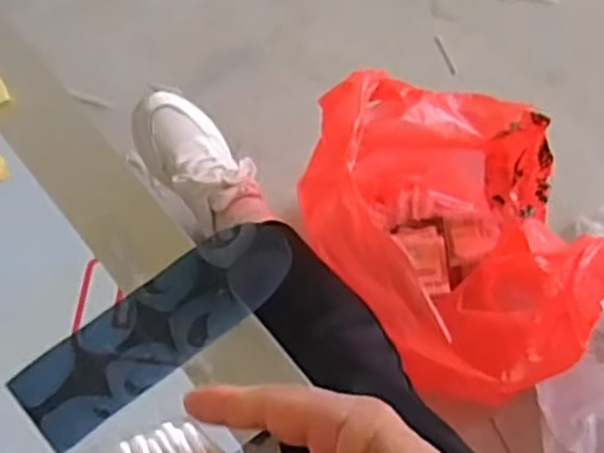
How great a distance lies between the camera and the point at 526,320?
781 millimetres

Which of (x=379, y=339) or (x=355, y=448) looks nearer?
(x=355, y=448)

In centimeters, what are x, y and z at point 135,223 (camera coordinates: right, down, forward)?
(-11.4, -0.2, 53.4)

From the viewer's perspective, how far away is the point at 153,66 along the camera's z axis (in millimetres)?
1129

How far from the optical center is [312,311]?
667 mm

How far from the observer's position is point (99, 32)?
114.7 centimetres

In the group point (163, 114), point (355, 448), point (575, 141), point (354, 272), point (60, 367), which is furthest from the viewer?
point (575, 141)

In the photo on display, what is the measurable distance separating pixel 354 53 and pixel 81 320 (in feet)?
2.631

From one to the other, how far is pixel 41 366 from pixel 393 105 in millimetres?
508

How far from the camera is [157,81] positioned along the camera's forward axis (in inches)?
43.99

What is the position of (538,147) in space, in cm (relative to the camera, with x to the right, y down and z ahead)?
(28.0, -9.3, 90.8)

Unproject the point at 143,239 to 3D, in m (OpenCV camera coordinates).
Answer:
(-0.107, 0.009, 0.529)

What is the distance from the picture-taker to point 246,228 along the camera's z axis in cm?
52.7

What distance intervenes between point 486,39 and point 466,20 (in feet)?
0.154

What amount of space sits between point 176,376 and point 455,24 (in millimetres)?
870

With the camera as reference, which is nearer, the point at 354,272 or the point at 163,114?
the point at 354,272

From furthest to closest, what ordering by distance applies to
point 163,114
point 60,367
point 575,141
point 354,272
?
point 575,141 > point 163,114 > point 354,272 > point 60,367

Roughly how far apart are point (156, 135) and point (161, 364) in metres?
0.482

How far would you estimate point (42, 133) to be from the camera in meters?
0.559

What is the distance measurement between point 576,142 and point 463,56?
0.209 metres

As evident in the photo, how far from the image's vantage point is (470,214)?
1.017m

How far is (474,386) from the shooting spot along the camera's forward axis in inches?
29.98

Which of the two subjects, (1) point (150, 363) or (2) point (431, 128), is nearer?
(1) point (150, 363)
